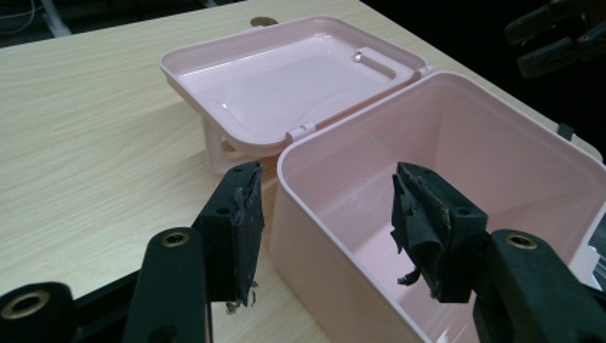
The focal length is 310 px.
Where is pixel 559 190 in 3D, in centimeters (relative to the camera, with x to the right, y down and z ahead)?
(21.4, 1.6, 25.7)

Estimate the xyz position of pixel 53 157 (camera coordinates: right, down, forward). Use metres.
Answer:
(-0.249, -0.014, 0.308)

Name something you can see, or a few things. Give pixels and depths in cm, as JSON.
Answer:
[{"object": "box", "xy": [458, 143], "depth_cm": 31.4}]

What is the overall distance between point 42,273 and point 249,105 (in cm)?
21.3

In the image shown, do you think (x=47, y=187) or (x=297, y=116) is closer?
(x=297, y=116)

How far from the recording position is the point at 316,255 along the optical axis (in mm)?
186

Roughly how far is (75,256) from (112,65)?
268 mm

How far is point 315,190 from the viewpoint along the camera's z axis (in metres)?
0.27

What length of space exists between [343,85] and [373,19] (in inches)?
15.34

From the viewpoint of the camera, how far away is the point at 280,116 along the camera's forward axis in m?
0.26

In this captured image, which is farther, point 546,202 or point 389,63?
point 389,63

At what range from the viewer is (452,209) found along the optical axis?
0.08 meters

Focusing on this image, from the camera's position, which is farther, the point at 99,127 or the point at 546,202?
the point at 99,127

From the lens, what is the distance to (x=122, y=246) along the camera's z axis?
266 mm

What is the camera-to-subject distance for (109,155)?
0.32 m

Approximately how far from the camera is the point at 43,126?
1.079 ft

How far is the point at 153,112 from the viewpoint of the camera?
1.204 ft

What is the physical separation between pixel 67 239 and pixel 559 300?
1.063 feet
